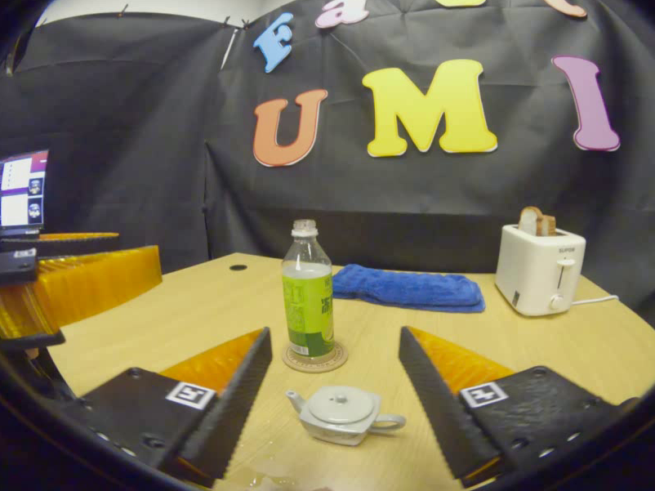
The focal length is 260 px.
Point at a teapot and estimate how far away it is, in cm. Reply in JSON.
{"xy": [340, 415], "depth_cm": 13.1}
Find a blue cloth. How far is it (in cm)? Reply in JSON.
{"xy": [409, 290], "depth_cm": 50.5}
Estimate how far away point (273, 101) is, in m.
0.904
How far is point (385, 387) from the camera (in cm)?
24.0
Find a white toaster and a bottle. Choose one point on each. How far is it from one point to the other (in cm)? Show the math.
White toaster: at (540, 260), depth ≈ 32.5 cm
Bottle: at (307, 264), depth ≈ 27.6 cm
Gap across the image ≈ 35.9 cm
Depth gap = 32.5 - 27.6 = 4.9 cm
Distance = √(gap across the image² + depth gap²) = √(35.9² + 4.9²) = 36.2 cm
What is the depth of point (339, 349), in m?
0.328
